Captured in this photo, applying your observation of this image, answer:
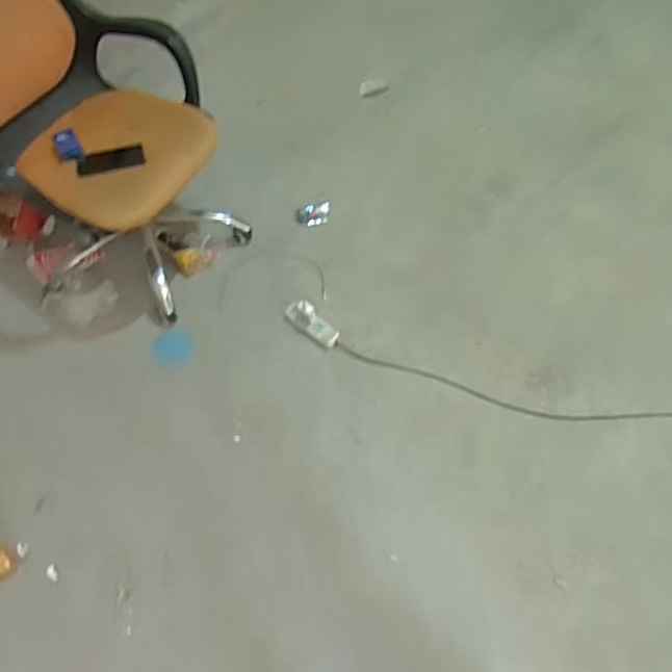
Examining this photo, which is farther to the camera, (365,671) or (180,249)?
(180,249)

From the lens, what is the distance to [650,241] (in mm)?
1717

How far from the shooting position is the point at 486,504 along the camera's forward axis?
1.373m

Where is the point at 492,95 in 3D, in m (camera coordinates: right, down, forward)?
(0.552, -0.848, 2.040)

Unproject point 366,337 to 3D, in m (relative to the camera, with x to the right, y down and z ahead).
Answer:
(0.087, 0.004, 1.648)

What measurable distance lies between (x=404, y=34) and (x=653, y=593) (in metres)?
1.910

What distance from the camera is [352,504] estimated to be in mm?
1375

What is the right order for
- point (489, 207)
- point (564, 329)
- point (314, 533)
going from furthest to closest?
point (489, 207)
point (564, 329)
point (314, 533)

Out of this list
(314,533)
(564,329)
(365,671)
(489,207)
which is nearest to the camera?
(365,671)

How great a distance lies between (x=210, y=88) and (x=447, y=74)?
0.861 metres

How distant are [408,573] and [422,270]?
0.826 m

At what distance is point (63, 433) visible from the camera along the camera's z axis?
1530mm

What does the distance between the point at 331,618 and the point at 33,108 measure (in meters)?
1.461

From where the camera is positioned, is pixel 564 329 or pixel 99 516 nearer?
pixel 99 516

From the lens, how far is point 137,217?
57.10 inches

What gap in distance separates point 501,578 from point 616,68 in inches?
63.93

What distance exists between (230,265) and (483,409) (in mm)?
844

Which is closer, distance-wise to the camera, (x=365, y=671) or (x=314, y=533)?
(x=365, y=671)

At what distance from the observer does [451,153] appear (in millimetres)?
1983

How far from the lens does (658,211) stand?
5.673 feet

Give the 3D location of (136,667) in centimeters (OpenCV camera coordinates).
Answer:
(-41.7, 69.4, 121.3)

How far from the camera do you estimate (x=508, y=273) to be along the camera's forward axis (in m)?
1.613

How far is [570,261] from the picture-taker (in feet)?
5.556
